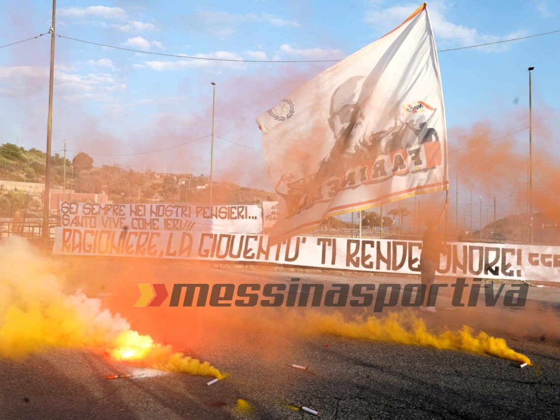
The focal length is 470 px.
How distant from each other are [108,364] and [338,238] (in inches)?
443

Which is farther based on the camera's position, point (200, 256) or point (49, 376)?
point (200, 256)

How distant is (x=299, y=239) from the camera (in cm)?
1652

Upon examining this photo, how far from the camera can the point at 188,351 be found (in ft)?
20.8

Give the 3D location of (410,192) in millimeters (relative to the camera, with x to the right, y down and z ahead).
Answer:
(1698, -231, 6132)

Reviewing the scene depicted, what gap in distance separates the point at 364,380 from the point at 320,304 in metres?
4.94

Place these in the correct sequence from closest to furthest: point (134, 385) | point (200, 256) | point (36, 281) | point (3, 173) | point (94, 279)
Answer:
point (134, 385) → point (36, 281) → point (94, 279) → point (200, 256) → point (3, 173)

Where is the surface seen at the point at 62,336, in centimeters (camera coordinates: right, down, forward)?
(-316, 183, 670)

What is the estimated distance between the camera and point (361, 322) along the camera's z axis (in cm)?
813

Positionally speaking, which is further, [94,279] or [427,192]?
[94,279]

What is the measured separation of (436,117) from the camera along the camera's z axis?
6397 mm

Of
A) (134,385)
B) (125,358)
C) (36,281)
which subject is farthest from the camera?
(36,281)

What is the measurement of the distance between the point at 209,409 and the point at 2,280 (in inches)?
200

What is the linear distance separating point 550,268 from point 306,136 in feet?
37.9

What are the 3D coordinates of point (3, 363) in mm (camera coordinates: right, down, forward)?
(-3411, 1894, 5675)

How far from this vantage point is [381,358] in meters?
6.24

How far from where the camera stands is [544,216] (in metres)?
17.9

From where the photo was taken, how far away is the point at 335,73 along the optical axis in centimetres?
667

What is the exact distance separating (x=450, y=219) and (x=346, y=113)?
18.0 metres

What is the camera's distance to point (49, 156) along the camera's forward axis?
1838 centimetres

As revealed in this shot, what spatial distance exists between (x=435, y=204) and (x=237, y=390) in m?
9.74

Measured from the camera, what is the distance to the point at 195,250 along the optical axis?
59.9ft

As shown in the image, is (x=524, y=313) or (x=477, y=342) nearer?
(x=477, y=342)
